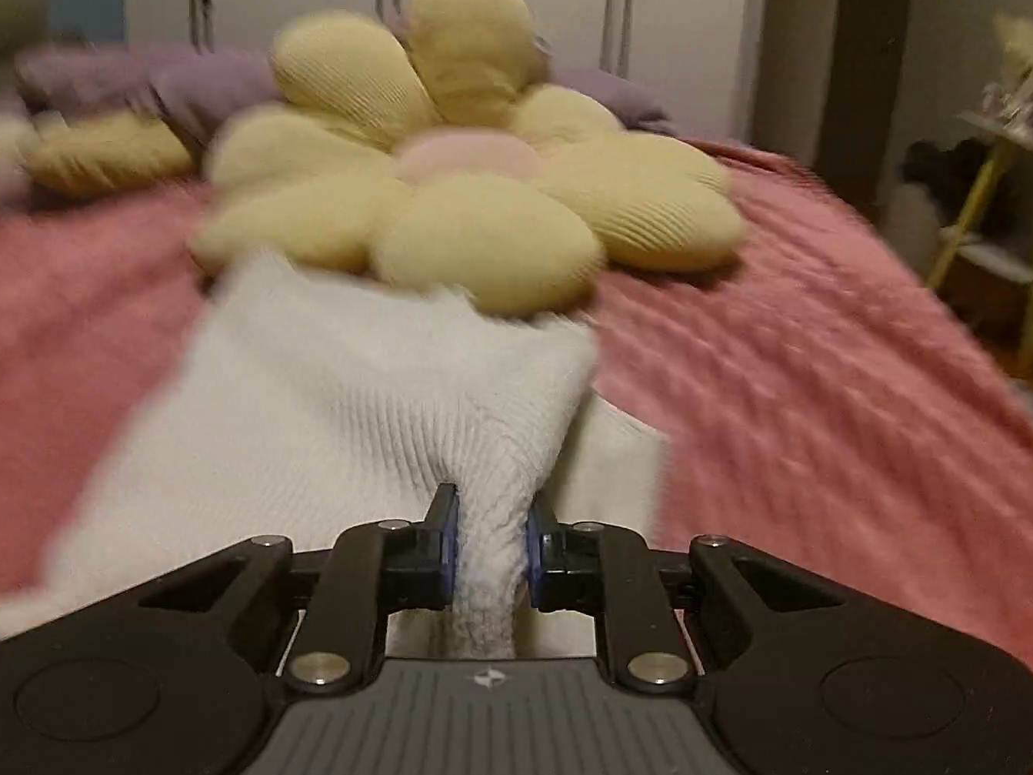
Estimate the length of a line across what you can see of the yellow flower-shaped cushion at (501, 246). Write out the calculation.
Real size ≈ 14.6 cm
Edge pixels: (393, 215), (595, 273)
Size in the image = √((595 - 393)² + (273 - 215)²) = 210 px
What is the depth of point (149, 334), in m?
0.356
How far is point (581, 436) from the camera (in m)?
0.231
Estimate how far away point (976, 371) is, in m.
0.302
